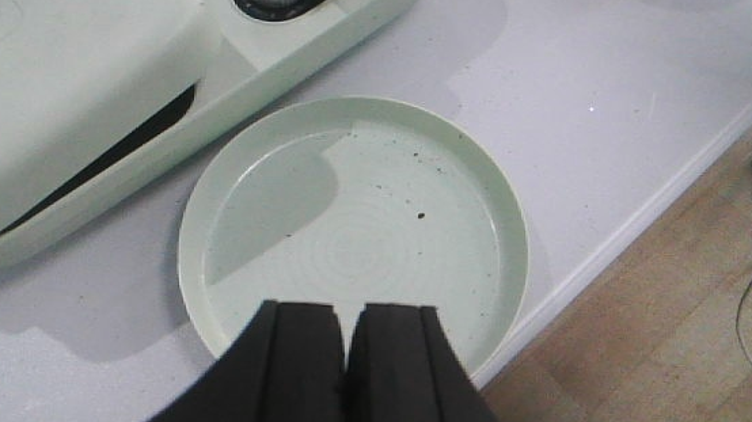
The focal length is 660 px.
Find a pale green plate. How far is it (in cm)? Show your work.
Location: (350, 202)
Endpoints: (183, 220), (526, 242)
Apparent size = √((526 − 183)² + (242 − 220)²) = 344 px
Real size ≈ 18.5 cm
Depth = focal length × real size ÷ apparent size = 660 × 18.5 ÷ 344 = 35.5 cm
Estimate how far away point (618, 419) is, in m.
1.07
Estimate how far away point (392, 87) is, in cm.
42.4
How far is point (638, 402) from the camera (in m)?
1.08
